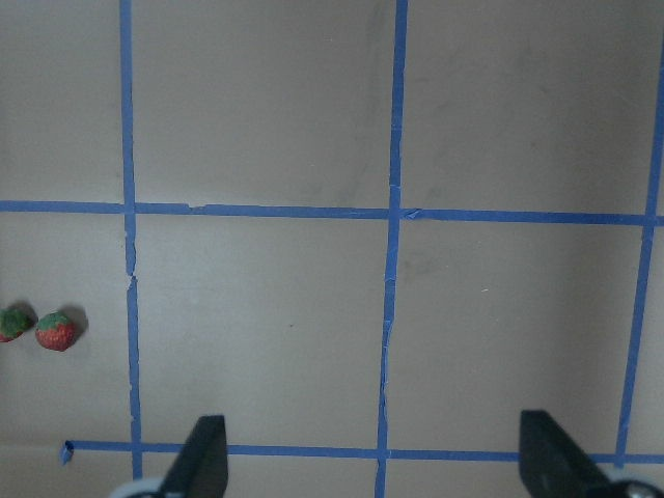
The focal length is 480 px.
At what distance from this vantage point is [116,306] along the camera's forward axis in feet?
1.491

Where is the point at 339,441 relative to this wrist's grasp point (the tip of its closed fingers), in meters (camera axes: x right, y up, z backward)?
(-0.006, -0.130, -0.313)

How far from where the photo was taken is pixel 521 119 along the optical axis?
430 mm

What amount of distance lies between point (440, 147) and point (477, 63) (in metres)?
0.079

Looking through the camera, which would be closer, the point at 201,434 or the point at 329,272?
the point at 201,434

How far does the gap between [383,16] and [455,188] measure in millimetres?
164

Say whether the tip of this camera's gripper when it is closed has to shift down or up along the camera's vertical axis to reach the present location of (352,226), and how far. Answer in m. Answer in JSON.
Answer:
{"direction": "up", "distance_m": 0.080}

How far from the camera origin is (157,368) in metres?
0.463

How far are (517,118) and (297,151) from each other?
0.199m

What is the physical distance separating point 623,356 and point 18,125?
60.3cm

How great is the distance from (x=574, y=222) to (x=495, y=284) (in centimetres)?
9.1

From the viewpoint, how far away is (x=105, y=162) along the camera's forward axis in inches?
17.17

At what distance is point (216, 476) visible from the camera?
0.133 metres

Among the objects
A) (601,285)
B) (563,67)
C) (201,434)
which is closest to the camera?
(201,434)

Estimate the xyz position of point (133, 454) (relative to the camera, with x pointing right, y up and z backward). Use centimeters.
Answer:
(-19.8, -20.2, -47.5)

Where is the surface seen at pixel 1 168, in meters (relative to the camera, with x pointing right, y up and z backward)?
(-0.303, 0.075, -0.437)

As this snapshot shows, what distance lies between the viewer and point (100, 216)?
443 millimetres

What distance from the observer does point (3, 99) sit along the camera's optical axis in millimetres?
429

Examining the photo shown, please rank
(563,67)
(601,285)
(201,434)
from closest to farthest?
(201,434) → (563,67) → (601,285)

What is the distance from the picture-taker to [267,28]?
42.0 centimetres

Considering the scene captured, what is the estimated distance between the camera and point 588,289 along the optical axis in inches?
17.79

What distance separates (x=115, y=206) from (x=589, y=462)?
42.8 cm

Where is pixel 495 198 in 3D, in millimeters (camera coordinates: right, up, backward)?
(148, 48, -441)

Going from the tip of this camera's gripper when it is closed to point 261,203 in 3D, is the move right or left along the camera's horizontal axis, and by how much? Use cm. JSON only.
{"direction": "left", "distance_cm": 7.8}

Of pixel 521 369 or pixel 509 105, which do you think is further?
pixel 521 369

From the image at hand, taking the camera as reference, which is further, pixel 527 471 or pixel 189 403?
pixel 189 403

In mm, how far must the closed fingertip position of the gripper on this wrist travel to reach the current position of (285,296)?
299
